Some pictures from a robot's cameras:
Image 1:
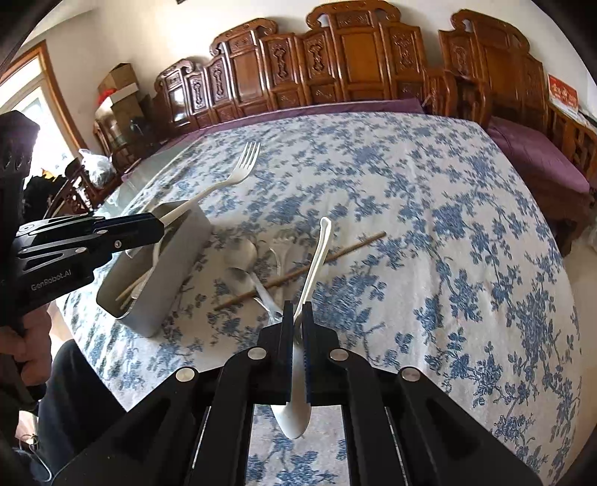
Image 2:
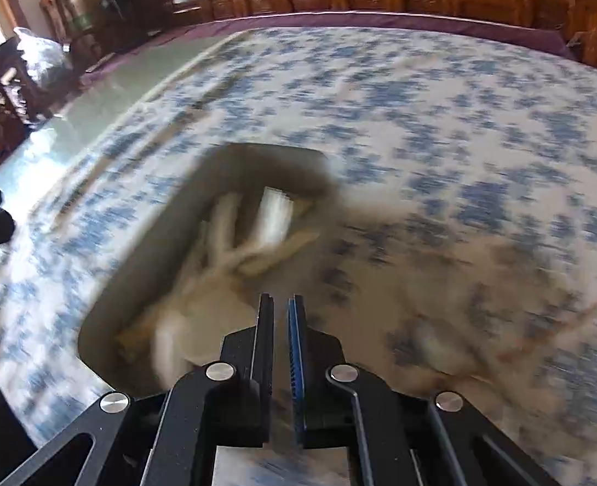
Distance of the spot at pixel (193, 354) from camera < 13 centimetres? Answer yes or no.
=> No.
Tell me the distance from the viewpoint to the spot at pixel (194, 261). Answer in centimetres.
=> 25.3 centimetres.
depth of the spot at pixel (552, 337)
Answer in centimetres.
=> 17.6 centimetres.
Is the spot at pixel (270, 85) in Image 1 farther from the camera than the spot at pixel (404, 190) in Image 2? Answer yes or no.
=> Yes.
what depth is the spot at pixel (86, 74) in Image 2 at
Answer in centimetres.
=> 126.7 centimetres.
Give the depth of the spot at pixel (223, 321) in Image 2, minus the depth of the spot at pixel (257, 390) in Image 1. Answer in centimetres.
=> 14.4 centimetres.
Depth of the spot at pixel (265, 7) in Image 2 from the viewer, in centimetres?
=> 122.4 centimetres.
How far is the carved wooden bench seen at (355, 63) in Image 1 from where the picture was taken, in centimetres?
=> 89.0 centimetres.
